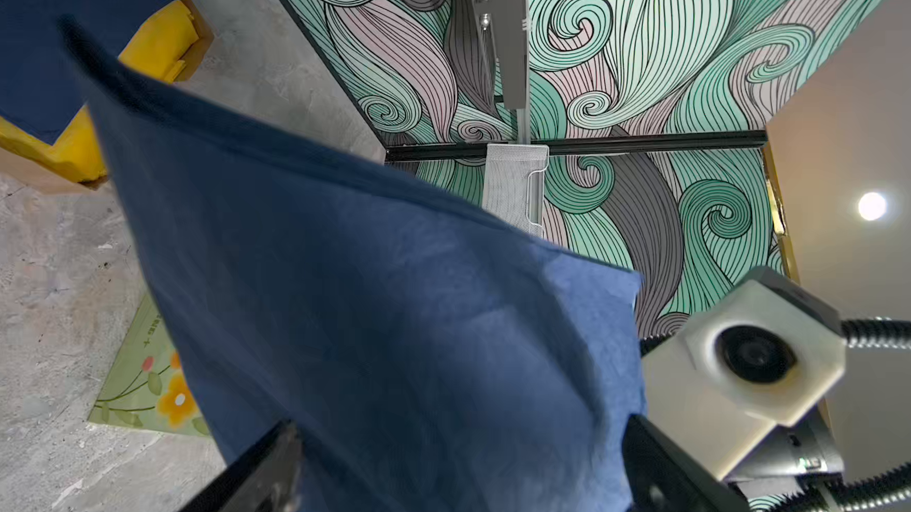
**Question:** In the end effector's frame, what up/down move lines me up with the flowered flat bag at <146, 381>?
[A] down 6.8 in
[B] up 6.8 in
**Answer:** A

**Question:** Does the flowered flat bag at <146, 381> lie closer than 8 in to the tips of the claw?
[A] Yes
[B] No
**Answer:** B

